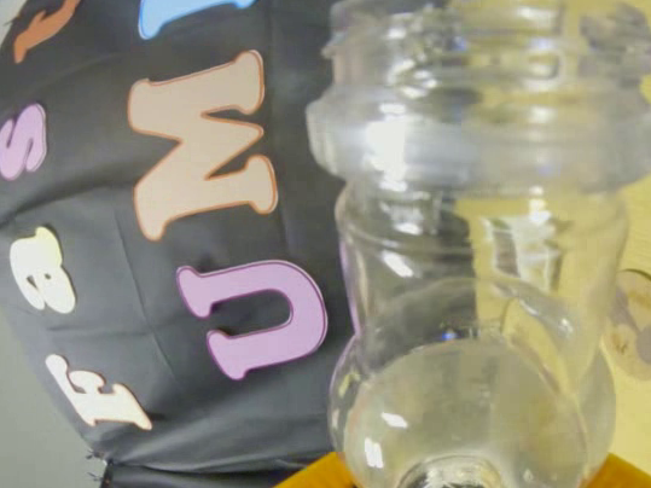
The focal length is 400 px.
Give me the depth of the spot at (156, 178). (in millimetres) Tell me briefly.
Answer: 798 mm from the camera.
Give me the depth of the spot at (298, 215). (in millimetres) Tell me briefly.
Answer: 790 mm from the camera.
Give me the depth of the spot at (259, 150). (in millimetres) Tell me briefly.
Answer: 767 mm from the camera.
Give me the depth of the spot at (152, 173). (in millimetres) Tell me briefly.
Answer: 797 mm from the camera.
